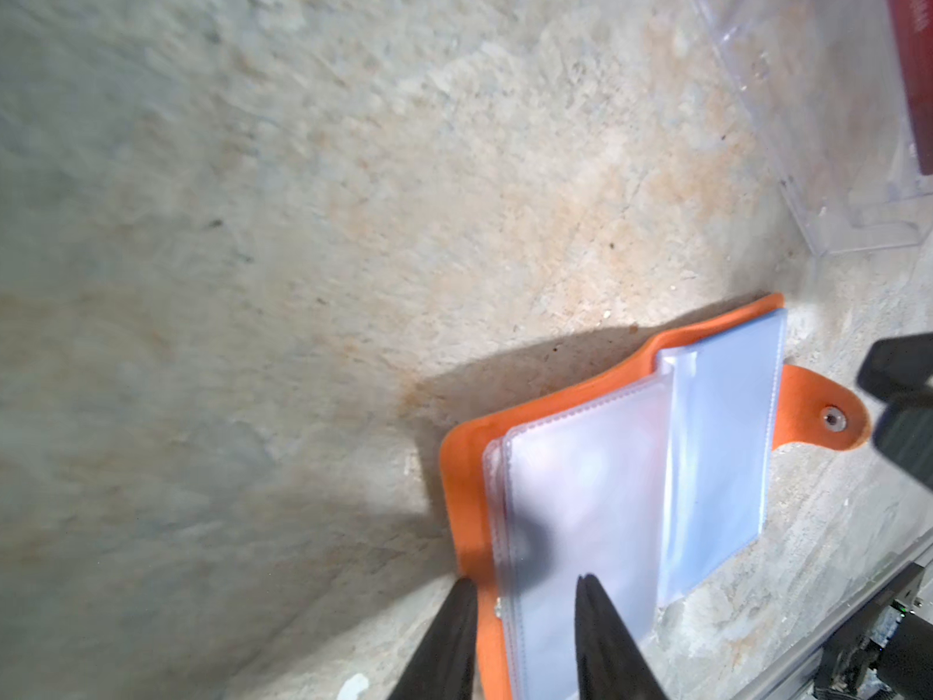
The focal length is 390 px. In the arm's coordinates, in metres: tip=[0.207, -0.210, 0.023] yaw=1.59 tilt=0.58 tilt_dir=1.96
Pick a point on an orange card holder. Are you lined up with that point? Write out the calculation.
Orange card holder: pixel (469, 485)
Going straight down, the gripper lands at: (500, 571)
Error right in the picture ~ -0.007 m
Error up in the picture ~ 0.025 m
Picture right, in the arm's axes = (cos(yaw), sin(yaw)) = (cos(1.59), sin(1.59)) = (-0.019, 1.000)
Picture up, in the arm's axes = (-sin(yaw), cos(yaw)) = (-1.000, -0.019)
Move = error right * picture right + error up * picture up = -0.007 * (-0.019, 1.000) + 0.025 * (-1.000, -0.019) = (-0.025, -0.007) m
Goal = tip + move = (0.207, -0.210) + (-0.025, -0.007) = (0.182, -0.217) m
Length of the move = sqrt((-0.025)**2 + (-0.007)**2) = 0.026 m
Lined up (within 0.02 m)? 0.026 >= 0.02, so no
